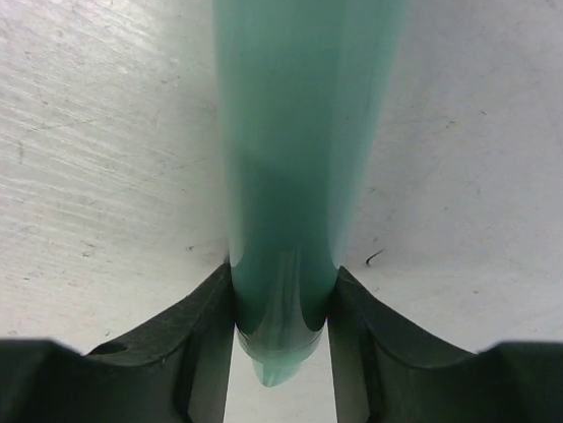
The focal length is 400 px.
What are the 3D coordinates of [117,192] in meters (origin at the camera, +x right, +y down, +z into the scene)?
(-0.050, -0.006, 0.122)

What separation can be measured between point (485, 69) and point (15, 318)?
0.623 feet

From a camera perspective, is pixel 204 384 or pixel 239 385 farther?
pixel 239 385

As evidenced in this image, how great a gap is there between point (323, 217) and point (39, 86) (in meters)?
0.077

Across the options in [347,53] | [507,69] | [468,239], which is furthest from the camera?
[468,239]

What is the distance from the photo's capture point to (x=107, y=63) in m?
0.096

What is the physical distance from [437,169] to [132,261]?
0.354 feet

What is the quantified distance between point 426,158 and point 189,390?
9.1 cm

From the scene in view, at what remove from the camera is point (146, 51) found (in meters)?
0.094

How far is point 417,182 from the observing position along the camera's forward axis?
0.126 m

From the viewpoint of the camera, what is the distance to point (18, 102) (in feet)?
0.330

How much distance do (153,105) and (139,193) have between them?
3.1cm

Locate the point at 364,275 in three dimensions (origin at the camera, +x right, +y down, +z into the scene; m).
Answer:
(0.033, 0.025, 0.156)

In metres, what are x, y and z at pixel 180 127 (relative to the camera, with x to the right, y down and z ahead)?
(-0.027, -0.022, 0.108)

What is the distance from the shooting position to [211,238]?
0.451 feet

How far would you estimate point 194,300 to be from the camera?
0.102m

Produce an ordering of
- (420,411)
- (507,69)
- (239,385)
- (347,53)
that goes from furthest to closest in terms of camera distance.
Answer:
(239,385), (507,69), (347,53), (420,411)

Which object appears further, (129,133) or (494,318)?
(494,318)

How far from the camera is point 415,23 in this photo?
0.305 feet

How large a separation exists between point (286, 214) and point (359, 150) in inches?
0.92

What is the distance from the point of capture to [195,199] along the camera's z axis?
0.125 metres

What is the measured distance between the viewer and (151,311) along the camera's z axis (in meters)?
0.165

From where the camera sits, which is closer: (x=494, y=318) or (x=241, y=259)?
(x=241, y=259)
